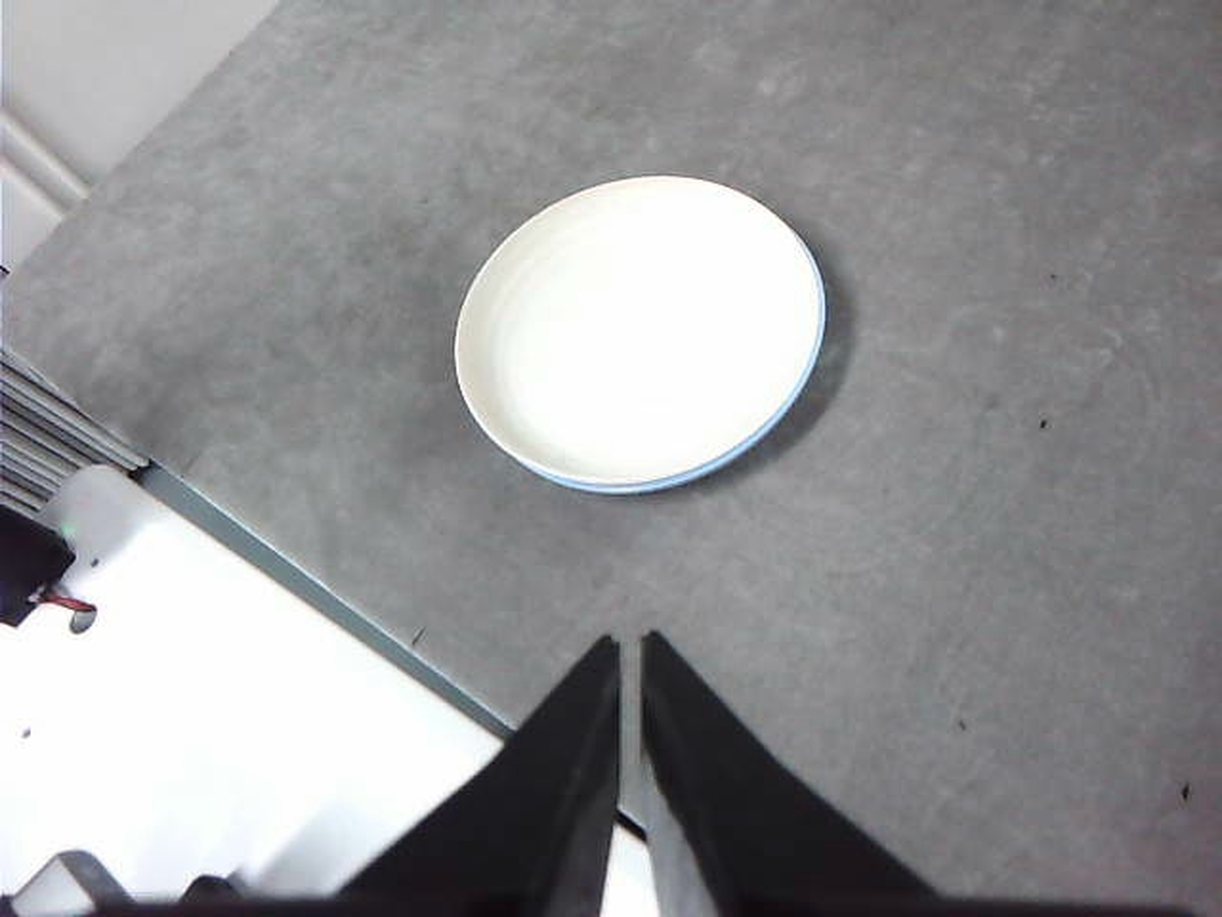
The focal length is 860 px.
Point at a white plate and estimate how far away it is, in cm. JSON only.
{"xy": [638, 335], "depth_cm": 49.2}
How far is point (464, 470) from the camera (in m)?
0.496
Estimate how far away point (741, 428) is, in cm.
44.3
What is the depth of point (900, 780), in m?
0.358
